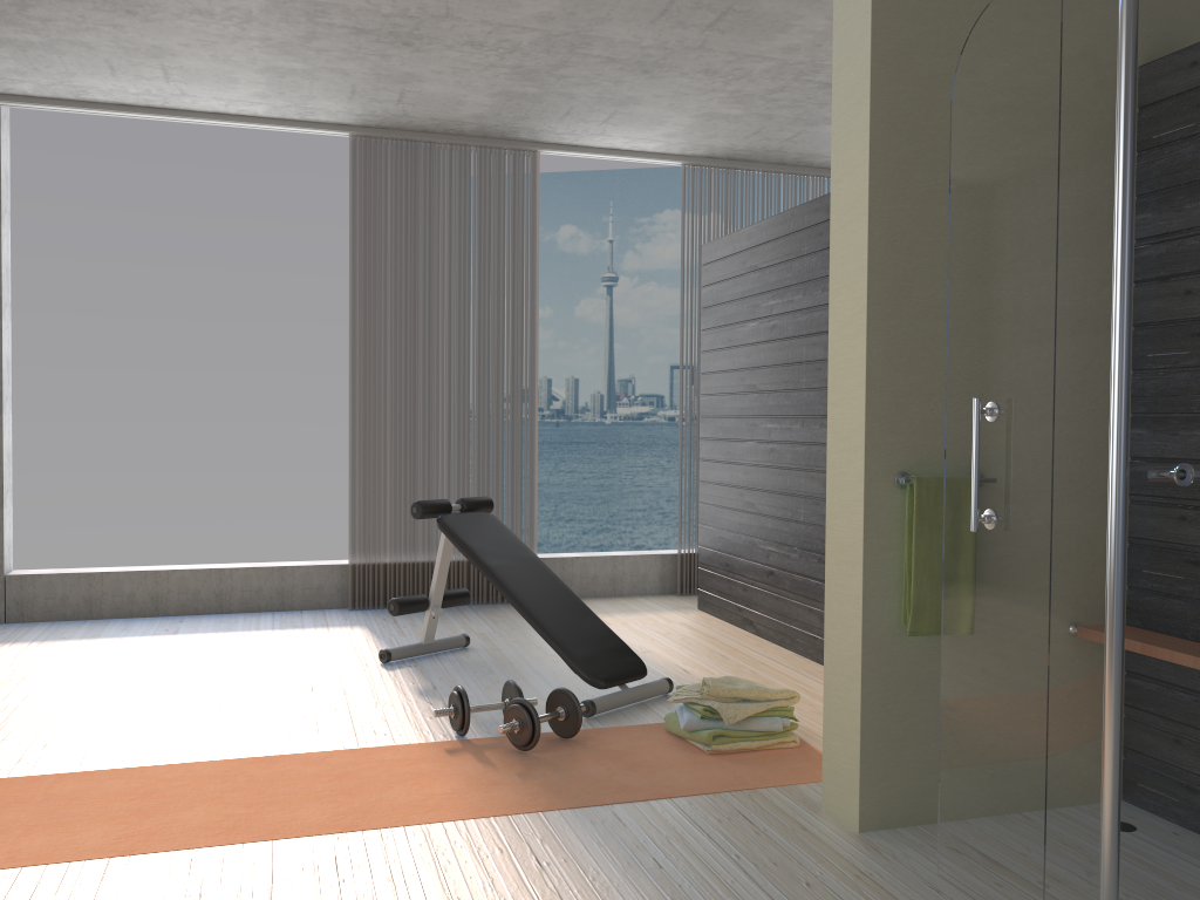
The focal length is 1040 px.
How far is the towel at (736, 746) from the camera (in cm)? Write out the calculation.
Endpoints: (696, 747), (799, 740)
Actual span ≈ 36.3 cm
Span in the image = √((799 − 696)² + (747 − 740)²) = 103 px
Distance from the camera = focal length × actual span / span in the image = 1040 × 36.3 / 103 = 366.5 cm
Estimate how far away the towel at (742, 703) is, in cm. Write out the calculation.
Endpoints: (680, 685), (790, 709)
Actual span ≈ 39.4 cm
Span in the image = √((790 − 680)² + (709 − 685)²) = 113 px
Distance from the camera = focal length × actual span / span in the image = 1040 × 39.4 / 113 = 362.6 cm
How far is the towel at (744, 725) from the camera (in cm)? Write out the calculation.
Endpoints: (676, 713), (788, 728)
Actual span ≈ 39.8 cm
Span in the image = √((788 − 676)² + (728 − 713)²) = 113 px
Distance from the camera = focal length × actual span / span in the image = 1040 × 39.8 / 113 = 366.3 cm
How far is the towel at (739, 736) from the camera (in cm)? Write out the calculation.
Endpoints: (665, 725), (794, 734)
Actual span ≈ 45.6 cm
Span in the image = √((794 − 665)² + (734 − 725)²) = 129 px
Distance from the camera = focal length × actual span / span in the image = 1040 × 45.6 / 129 = 367.6 cm
